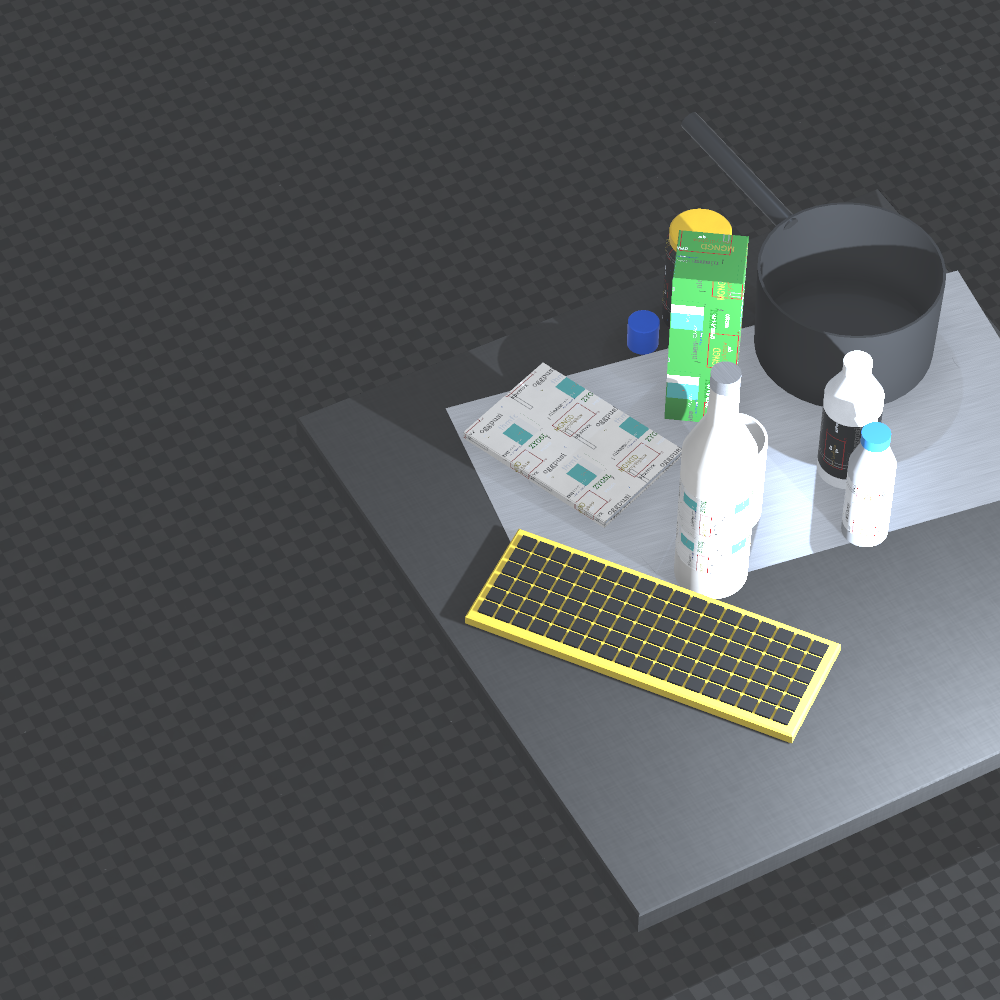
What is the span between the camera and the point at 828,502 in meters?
4.111

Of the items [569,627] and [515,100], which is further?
[515,100]

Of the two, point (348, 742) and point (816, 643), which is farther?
point (348, 742)

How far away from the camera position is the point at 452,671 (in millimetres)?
5048

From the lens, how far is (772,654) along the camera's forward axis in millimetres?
3958

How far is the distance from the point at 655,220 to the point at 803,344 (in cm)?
146.5

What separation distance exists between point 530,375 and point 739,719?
50.5 cm

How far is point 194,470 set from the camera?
526.7 cm

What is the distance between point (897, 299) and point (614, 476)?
41.0 centimetres

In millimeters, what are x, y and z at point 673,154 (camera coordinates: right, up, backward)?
(250, 497, -5668)

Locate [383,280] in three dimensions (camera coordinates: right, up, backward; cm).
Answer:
(-16.3, 30.7, -550.0)

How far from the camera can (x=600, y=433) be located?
13.640 feet

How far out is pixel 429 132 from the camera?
5.694 metres

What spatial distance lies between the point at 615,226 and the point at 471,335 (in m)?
0.294

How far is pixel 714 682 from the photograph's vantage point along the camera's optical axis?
3935 mm

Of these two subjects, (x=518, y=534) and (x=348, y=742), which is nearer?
(x=518, y=534)

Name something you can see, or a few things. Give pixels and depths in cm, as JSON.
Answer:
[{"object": "book", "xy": [573, 444], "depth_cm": 414.7}]

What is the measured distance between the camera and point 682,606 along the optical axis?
3.998 meters
